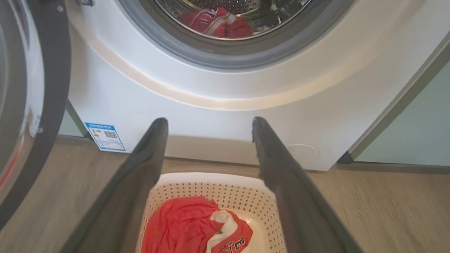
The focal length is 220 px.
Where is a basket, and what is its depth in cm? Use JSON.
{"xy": [240, 193], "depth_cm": 44.2}
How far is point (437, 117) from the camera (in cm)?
38.7
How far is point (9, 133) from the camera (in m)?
0.219
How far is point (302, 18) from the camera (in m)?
0.311
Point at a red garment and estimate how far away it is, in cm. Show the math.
Location: (181, 228)
Edge pixels: (146, 229), (219, 229)
Apparent size = 219 - 146 = 73 px
True size: about 14.3 cm
Depth = focal length * true size / apparent size = 220 * 14.3 / 73 = 43.1 cm
